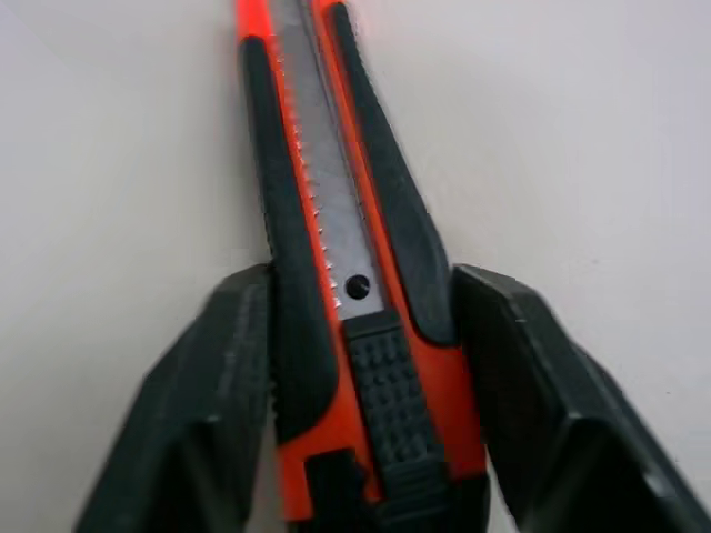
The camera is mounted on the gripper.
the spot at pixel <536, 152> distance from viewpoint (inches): 4.3
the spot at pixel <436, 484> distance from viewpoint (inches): 2.7
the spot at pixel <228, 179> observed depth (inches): 4.2
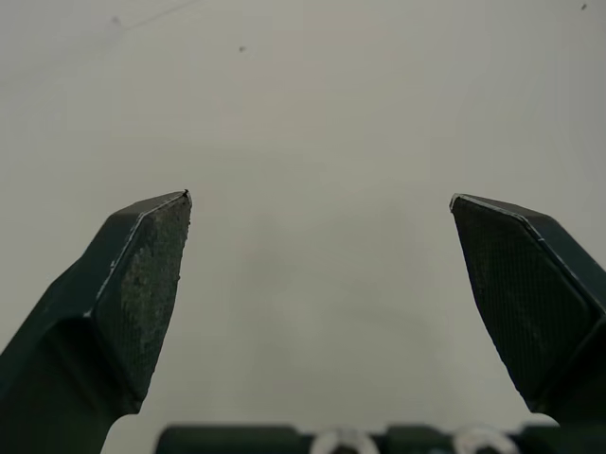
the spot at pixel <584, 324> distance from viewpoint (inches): 2.2
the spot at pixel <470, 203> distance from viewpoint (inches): 3.5
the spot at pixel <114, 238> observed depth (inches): 2.6
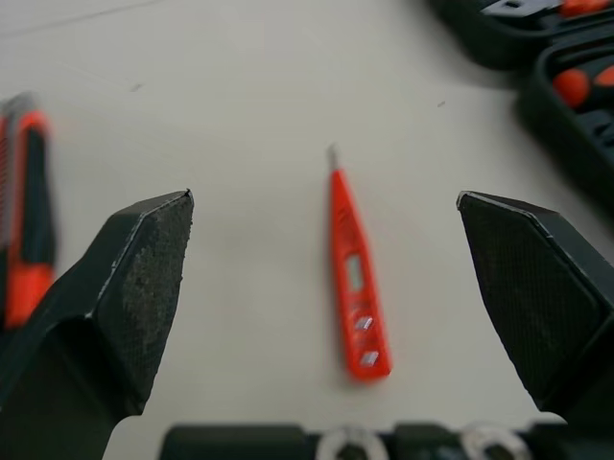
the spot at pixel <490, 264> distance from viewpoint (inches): 3.3
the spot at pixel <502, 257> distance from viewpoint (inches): 3.1
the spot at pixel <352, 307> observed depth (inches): 6.5
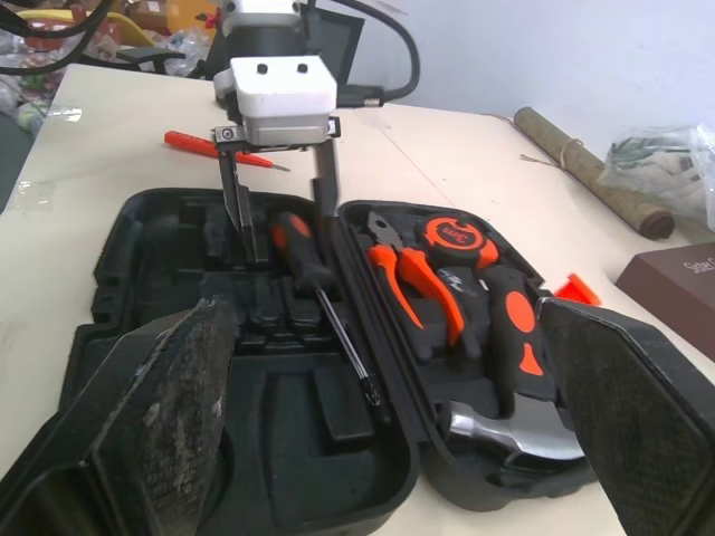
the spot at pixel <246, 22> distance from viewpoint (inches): 9.4
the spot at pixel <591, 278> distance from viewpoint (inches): 16.4
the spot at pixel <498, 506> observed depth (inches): 7.6
